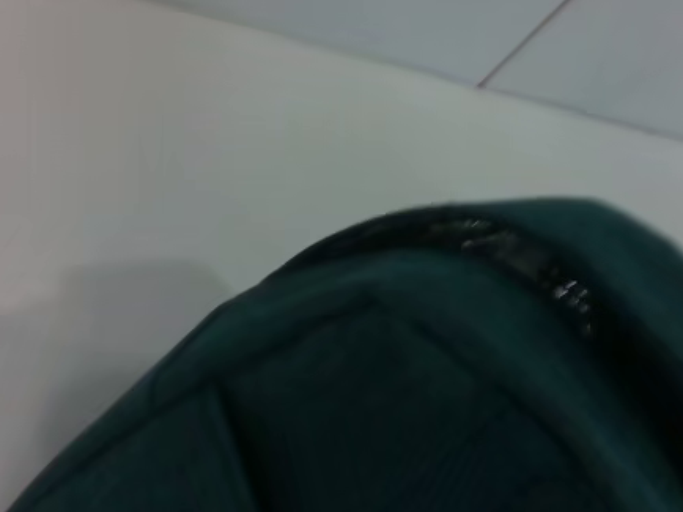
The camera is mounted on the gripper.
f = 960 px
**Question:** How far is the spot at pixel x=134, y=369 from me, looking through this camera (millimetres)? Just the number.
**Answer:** 340

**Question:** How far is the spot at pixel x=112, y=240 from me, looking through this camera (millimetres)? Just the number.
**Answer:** 361

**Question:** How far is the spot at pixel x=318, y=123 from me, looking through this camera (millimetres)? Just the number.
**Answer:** 453

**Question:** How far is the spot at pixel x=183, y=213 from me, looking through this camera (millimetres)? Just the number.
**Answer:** 386

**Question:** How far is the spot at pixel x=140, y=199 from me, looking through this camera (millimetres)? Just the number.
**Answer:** 377

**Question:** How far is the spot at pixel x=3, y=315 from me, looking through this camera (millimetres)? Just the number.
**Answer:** 324

